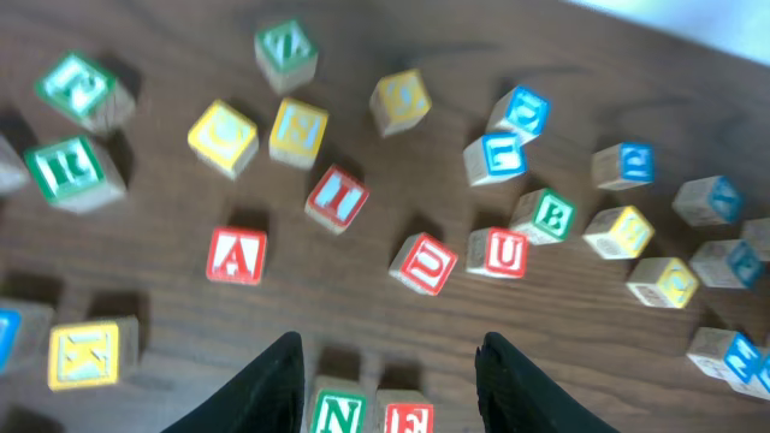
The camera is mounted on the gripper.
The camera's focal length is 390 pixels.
Input: Straight-line check: does the yellow-topped cube at (400, 102) lie more than 30cm from the fingertips?
a) Yes
b) No
Output: b
Input: If the yellow cube at (223, 138) were slid to the red-lettered wooden cube at (424, 262), which way would it move in the image, down or up?
a) up
b) down
Output: b
Input: left or right: which way must the yellow cube at (223, 138) shift to be centred horizontally in the frame?
a) right
b) left
Output: a
Input: For the red-lettered wooden cube at (424, 262) to end up at the yellow cube at (223, 138), does it shift right or left?
a) left
b) right
Output: a
